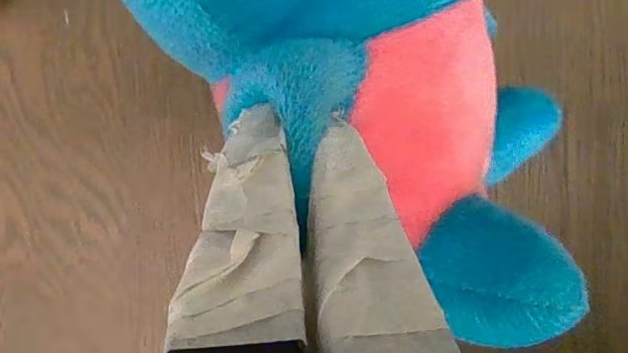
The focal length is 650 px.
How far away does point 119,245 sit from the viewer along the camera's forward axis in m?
0.553

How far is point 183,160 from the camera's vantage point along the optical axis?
1.829 feet

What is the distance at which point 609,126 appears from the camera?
1.993 ft

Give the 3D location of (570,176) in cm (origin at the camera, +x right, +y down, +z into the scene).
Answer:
(22.6, -0.1, 60.6)

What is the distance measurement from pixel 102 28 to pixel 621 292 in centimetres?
52.0

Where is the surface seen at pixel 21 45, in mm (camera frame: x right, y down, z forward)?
(-257, -116, 534)

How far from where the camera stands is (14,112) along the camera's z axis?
0.535 metres

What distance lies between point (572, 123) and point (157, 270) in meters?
0.392

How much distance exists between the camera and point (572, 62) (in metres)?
0.601

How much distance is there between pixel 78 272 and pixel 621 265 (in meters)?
0.484

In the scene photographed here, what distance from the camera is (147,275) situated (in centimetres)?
55.7

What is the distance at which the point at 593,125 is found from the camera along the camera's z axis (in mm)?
606

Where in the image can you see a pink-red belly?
(434, 111)

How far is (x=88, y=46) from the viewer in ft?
1.781

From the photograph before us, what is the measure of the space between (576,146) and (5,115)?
0.508 meters
